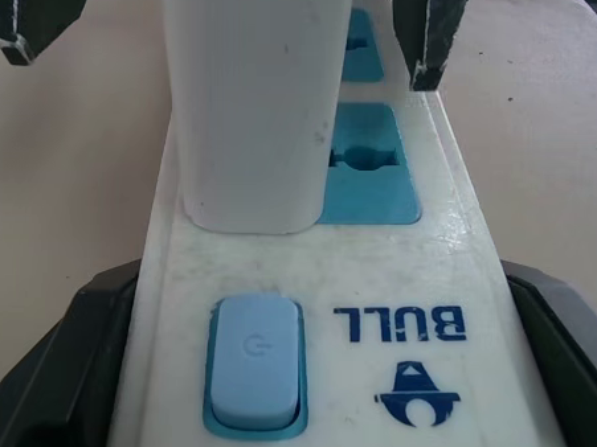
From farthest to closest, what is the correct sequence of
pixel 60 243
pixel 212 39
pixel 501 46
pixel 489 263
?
1. pixel 501 46
2. pixel 60 243
3. pixel 489 263
4. pixel 212 39

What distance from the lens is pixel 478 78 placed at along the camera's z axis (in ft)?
0.581

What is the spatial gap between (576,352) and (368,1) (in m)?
0.105

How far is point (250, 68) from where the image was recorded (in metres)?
0.067

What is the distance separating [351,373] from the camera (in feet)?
0.235

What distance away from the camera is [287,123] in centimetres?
7.3

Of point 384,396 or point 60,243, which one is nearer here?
point 384,396

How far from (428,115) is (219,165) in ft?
0.172

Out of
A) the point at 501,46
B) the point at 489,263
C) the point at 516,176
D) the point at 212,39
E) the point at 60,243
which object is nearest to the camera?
the point at 212,39

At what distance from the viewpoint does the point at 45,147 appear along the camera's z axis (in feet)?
0.461

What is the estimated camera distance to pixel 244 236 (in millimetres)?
86

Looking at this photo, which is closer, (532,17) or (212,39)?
(212,39)

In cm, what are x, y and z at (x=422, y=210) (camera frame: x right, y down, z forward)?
(2.1, -0.2, 9.2)

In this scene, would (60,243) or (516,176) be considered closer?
(60,243)

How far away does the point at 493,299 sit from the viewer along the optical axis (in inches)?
3.18

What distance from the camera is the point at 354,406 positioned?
0.069m

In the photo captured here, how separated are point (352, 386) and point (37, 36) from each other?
0.083m

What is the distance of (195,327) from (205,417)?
0.044 feet

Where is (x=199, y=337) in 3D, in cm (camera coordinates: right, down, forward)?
(-1.4, 1.6, 7.3)

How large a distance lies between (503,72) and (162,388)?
0.523ft

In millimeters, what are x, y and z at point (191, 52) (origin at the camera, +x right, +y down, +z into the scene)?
(-14, -22, 65)

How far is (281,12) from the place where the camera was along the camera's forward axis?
0.062 m
